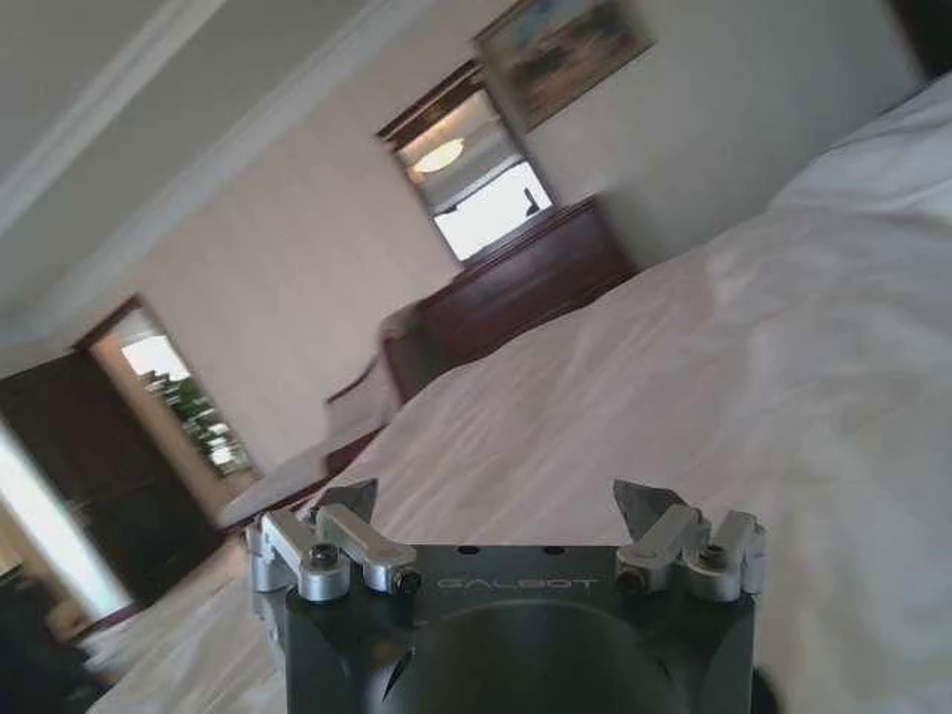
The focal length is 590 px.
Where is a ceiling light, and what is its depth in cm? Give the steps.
Pixel: (448, 152)
Edges: (418, 172), (463, 143)
Span in the image = sqrt((463 - 418)^2 + (172 - 143)^2) = 54 px
Real span: about 31.9 cm
Distance from the camera = focal length * real span / span in the image = 590 * 31.9 / 54 = 348.5 cm
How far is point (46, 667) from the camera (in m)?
2.886
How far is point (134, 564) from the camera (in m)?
4.216
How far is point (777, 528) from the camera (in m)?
0.362
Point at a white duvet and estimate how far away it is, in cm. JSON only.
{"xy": [765, 375], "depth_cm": 55.9}
